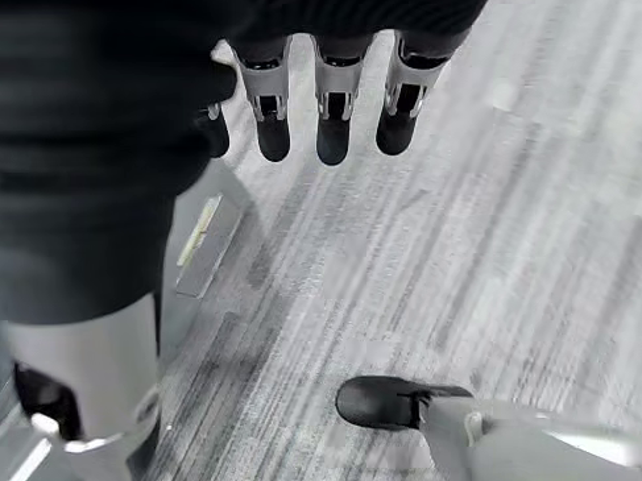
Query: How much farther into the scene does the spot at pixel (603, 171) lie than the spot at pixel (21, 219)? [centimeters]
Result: 57.1 centimeters.
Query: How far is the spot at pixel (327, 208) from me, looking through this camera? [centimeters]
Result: 62.6 centimeters.
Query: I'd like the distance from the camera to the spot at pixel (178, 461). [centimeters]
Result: 54.8 centimeters.
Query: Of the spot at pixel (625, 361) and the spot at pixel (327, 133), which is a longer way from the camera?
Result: The spot at pixel (625, 361).
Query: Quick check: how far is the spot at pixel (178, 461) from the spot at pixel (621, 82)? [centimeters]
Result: 84.1 centimeters.
